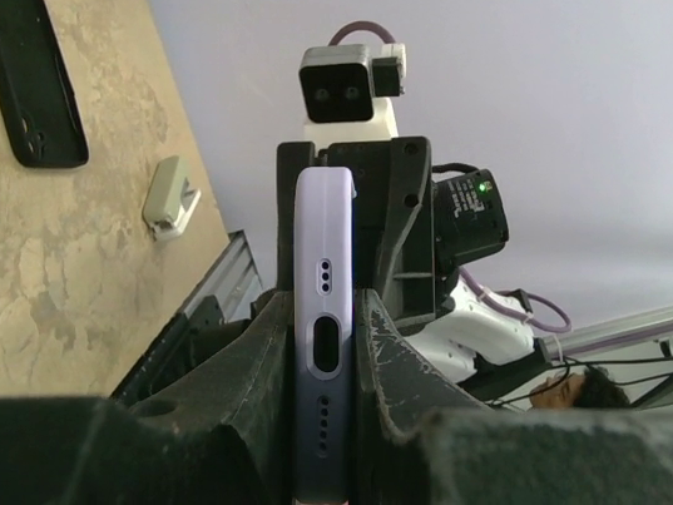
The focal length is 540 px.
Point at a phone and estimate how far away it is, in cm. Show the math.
Position in the image: (325, 182)
Endpoints: (295, 335), (351, 335)
Size in pixels = 351 − 295 = 56 px
Actual size ≈ 1.1 cm
Depth = focal length × actual size ÷ size in pixels = 540 × 1.1 ÷ 56 = 10.6 cm
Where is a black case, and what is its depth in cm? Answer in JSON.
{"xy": [19, 41], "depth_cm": 39.8}
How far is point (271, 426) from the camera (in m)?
0.08
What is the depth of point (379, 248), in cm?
25.6
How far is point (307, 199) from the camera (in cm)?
11.3
